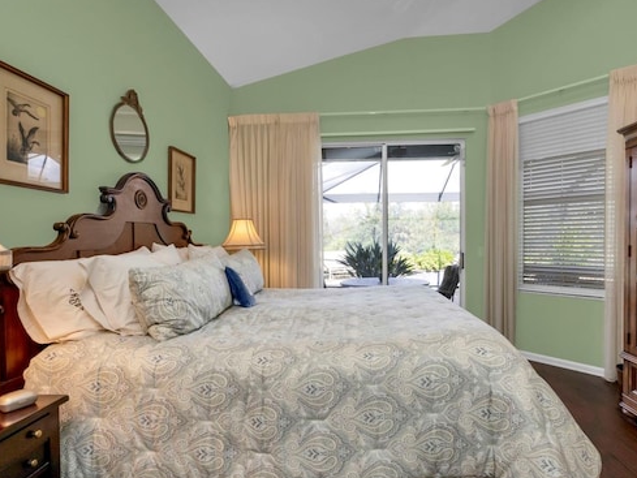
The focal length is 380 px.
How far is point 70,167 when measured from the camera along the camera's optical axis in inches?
80.9

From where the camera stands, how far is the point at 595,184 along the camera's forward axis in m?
3.14

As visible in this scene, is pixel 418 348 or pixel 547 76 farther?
pixel 547 76

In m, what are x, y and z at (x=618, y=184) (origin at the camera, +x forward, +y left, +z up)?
(2.88, -2.39, 0.43)

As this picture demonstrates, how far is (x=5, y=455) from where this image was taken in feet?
3.66

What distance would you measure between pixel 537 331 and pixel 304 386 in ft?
9.91

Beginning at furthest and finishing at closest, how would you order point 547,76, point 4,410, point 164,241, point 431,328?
point 547,76 → point 164,241 → point 431,328 → point 4,410

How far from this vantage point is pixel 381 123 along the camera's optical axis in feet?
13.2

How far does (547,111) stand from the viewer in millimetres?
3387

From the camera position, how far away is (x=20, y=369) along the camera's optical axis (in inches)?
64.3

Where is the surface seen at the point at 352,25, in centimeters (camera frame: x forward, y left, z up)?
(355, -32, 196)

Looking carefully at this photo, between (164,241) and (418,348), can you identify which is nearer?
(418,348)

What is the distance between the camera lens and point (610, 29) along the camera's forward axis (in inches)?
118

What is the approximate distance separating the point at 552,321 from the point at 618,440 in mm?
1453

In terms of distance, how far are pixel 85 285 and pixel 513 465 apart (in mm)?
1864

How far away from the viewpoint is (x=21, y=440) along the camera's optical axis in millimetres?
1168

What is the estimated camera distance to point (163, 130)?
292 centimetres

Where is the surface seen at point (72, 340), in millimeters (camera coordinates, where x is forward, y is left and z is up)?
(1643, 1017, -425)

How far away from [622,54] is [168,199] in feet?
12.3

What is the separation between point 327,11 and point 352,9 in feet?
0.74

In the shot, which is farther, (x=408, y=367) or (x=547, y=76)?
(x=547, y=76)

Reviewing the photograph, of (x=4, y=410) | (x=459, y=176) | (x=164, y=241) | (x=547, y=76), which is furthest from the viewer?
(x=459, y=176)

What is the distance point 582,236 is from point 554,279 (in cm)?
46
